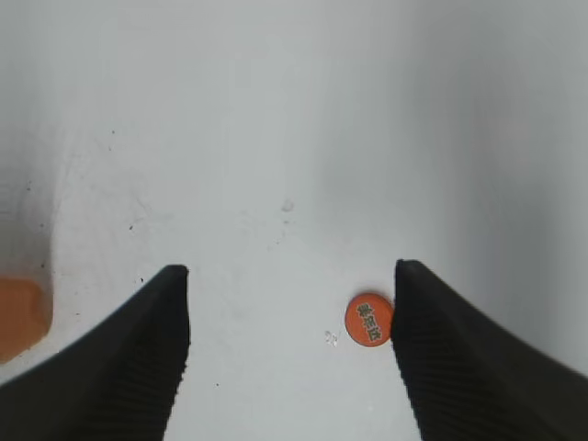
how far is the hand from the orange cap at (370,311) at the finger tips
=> The gap from the gripper tips to the orange cap at (370,311) is around 15.0 centimeters.
